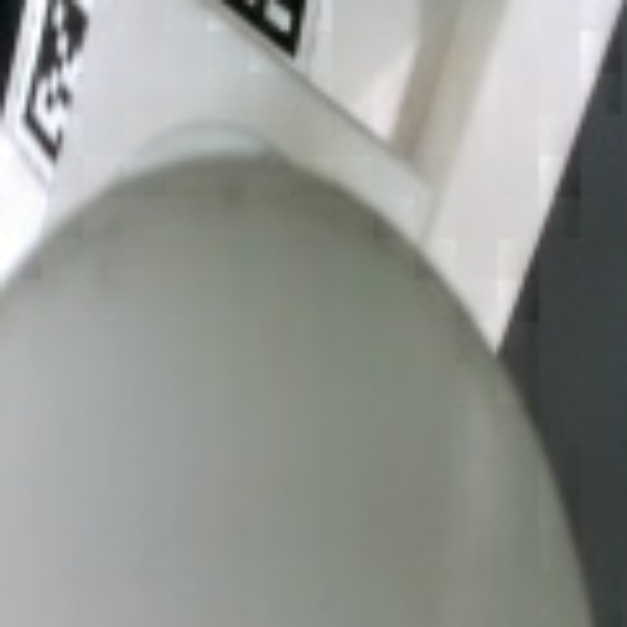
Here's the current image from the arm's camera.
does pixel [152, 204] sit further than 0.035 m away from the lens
yes

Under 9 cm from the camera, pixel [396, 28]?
no

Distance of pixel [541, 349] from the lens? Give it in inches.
8 in

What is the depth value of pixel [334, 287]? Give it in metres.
0.06 m

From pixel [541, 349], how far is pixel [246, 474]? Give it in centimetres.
17 cm

